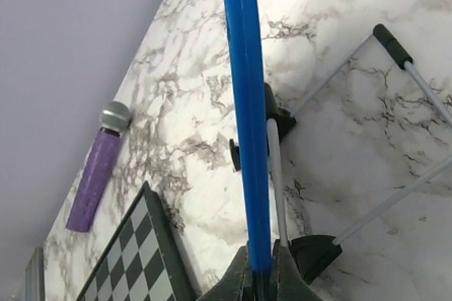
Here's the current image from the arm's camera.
What is the longest dimension of the purple tube at x=115, y=119?
24 cm.
Find the distance between the checkered chessboard at x=137, y=285 and the camera.
45 cm.
Quick check: width of the purple tube at x=115, y=119?
4 cm.
How far off is the purple tube at x=115, y=119 from whoever took this picture?
70 cm.
